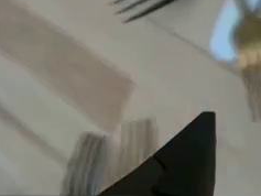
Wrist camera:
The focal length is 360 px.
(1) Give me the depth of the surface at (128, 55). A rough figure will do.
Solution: 23cm
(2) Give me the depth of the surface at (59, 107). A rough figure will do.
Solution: 29cm
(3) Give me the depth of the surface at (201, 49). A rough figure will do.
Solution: 20cm
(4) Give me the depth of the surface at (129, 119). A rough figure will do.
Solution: 25cm
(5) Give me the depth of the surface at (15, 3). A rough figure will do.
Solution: 29cm
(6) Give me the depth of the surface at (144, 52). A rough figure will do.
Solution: 22cm
